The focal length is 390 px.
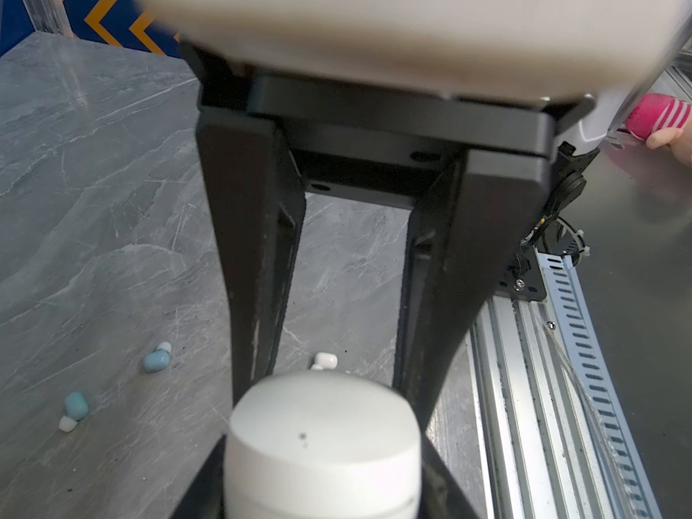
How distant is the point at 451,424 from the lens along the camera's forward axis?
14.50 inches

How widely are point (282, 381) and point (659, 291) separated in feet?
1.908

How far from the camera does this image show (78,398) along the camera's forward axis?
30.8 cm

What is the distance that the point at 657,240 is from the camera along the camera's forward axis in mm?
565

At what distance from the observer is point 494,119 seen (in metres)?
0.087

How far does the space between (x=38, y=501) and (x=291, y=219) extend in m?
0.308

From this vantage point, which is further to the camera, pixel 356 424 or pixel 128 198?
pixel 128 198

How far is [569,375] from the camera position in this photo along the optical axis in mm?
418

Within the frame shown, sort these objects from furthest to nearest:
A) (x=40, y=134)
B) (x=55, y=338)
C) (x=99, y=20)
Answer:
(x=99, y=20) → (x=40, y=134) → (x=55, y=338)

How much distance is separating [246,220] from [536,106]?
0.072 metres

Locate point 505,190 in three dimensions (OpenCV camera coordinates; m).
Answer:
(0.035, -0.015, 0.087)

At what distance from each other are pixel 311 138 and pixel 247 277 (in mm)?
37

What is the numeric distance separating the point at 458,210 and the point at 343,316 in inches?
12.85

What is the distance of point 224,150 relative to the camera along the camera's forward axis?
89 millimetres

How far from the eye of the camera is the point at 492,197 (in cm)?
8.8

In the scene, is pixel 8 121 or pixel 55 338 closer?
pixel 55 338

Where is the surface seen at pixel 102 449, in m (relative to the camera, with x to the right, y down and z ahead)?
(-0.192, 0.138, 0.303)

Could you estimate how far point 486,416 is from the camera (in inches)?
15.07

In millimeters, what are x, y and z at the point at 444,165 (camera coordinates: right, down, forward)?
(25, -23, 102)

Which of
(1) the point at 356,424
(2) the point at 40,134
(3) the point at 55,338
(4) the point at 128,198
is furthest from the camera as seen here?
(2) the point at 40,134

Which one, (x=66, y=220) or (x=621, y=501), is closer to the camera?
(x=621, y=501)

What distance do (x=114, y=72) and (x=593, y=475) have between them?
768mm

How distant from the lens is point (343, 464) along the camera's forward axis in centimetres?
6.9
